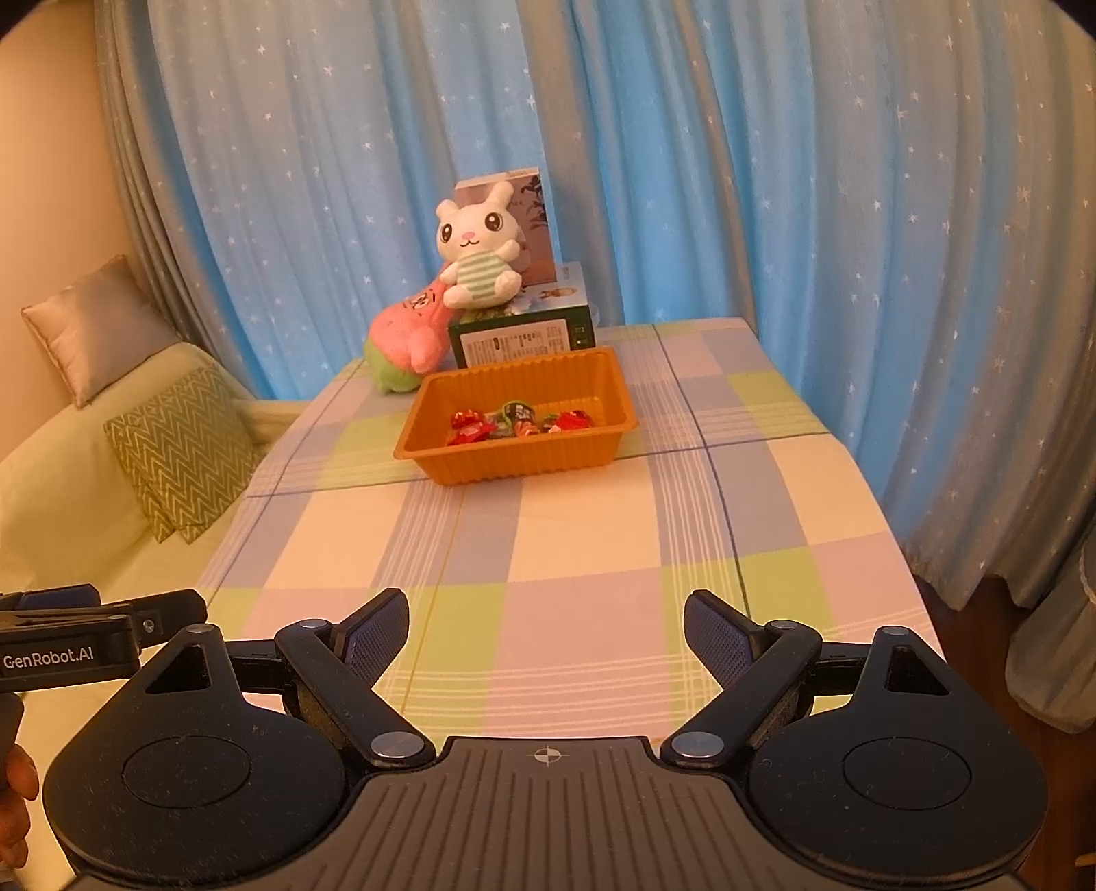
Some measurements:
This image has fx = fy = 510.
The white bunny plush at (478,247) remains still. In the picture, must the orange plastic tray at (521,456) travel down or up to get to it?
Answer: up
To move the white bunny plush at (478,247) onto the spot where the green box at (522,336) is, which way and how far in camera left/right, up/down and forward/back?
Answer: 6.4 cm to the right, then 12.7 cm down, then 3.5 cm forward
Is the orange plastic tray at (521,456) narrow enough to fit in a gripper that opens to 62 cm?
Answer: yes
